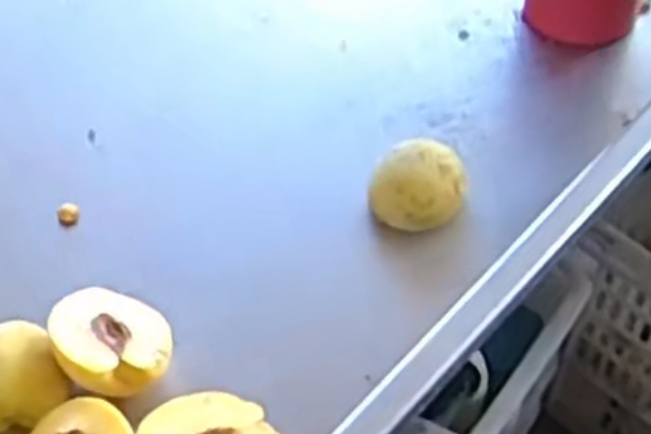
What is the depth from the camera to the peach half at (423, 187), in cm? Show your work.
Edge pixels: (367, 187), (467, 187)
Physical size across the line of sight ≈ 6.6 cm
Size in the image = 467 − 367 = 100 px
Focal length ≈ 1010 px
Distance from the camera = focal length × physical size / size in the image = 1010 × 6.6 / 100 = 66.7 cm
